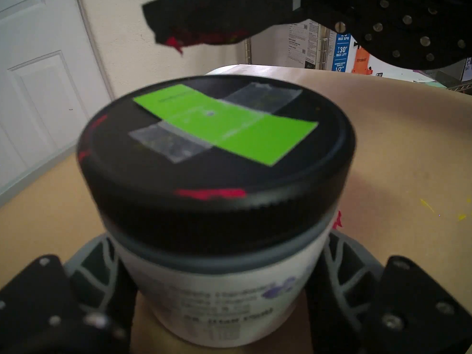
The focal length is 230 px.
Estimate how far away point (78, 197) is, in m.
0.158
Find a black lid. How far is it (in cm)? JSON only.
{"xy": [216, 202], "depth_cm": 4.3}
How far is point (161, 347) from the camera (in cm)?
8.4
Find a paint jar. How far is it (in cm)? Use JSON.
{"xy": [165, 176], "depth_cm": 4.8}
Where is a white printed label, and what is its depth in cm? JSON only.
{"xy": [235, 309], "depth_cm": 6.2}
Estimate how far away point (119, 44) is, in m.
0.766
